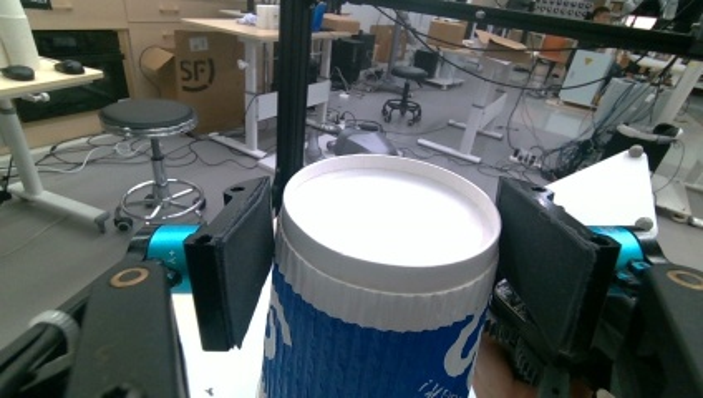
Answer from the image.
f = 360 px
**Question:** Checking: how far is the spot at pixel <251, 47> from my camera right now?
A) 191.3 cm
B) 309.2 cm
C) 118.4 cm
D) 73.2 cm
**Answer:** A)

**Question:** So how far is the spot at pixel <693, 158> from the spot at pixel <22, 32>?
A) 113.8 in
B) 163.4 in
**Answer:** B)

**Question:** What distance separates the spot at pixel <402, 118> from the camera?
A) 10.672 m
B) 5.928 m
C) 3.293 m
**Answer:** C)

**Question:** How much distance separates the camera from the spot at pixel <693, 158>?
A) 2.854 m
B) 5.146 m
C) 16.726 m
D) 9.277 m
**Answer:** A)

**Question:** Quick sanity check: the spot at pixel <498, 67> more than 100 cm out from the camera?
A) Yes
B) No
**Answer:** A)

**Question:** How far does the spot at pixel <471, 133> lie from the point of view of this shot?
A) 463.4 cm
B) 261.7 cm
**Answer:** B)

